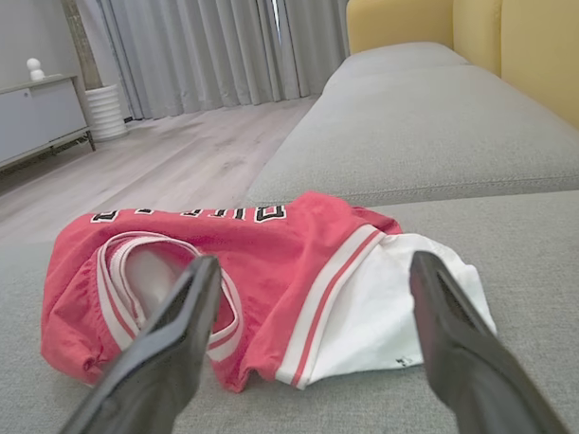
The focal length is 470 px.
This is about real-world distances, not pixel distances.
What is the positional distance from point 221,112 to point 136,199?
1.933 metres

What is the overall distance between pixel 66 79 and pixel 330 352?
3.160 m

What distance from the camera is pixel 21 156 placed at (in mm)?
2555

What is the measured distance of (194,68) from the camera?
390.4cm

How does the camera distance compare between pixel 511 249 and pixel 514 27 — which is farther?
pixel 514 27

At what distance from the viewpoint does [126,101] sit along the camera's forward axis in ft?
13.546

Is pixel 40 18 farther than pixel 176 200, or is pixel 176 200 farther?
pixel 40 18

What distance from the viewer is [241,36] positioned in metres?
3.732

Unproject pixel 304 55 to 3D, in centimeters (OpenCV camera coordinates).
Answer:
(11.8, -127.1, 370.6)

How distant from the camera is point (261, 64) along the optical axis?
12.450ft

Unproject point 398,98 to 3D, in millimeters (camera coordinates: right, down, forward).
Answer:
(244, -267, 1045)

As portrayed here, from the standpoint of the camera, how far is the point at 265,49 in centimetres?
374.0

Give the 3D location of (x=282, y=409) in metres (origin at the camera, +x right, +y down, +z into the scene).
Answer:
(-0.004, 0.102, 0.244)

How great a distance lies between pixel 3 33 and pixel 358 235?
131.59 inches

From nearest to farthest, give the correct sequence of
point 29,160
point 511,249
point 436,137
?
point 511,249
point 436,137
point 29,160

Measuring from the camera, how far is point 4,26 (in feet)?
9.620

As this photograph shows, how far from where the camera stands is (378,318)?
274mm

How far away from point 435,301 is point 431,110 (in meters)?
0.870

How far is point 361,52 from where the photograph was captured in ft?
8.461

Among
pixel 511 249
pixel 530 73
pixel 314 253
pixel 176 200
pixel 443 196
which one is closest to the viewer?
pixel 314 253

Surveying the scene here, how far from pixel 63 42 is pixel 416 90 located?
3.155 metres

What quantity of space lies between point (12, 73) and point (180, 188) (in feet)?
5.735

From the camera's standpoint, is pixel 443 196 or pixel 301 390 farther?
pixel 443 196
